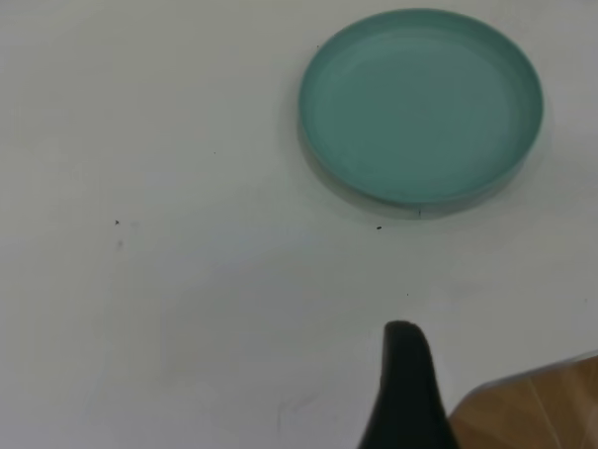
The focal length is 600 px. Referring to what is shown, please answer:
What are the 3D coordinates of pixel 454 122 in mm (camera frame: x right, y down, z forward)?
(131, -86, 510)

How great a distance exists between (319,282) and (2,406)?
9.67 inches

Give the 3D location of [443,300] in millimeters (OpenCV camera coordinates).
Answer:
(106, 56, 444)

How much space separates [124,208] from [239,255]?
11.0 centimetres

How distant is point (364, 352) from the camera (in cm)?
43.3

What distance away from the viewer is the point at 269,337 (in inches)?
17.53

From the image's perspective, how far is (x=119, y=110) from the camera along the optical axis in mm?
556

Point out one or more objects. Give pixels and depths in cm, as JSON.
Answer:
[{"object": "plate", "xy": [420, 106], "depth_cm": 52.1}]

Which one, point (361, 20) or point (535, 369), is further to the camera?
point (361, 20)

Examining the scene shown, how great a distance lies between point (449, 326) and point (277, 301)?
12.8 centimetres

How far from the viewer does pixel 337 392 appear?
0.423 m

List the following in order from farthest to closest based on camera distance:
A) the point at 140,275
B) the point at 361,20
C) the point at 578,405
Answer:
the point at 361,20, the point at 140,275, the point at 578,405

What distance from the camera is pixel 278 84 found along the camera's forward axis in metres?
0.553

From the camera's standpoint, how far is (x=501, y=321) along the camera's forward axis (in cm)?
43.2

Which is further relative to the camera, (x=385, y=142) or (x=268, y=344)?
(x=385, y=142)

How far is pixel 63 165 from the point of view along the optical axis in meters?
0.534

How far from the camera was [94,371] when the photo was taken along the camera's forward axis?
1.468 ft

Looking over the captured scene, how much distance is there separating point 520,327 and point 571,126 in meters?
0.183
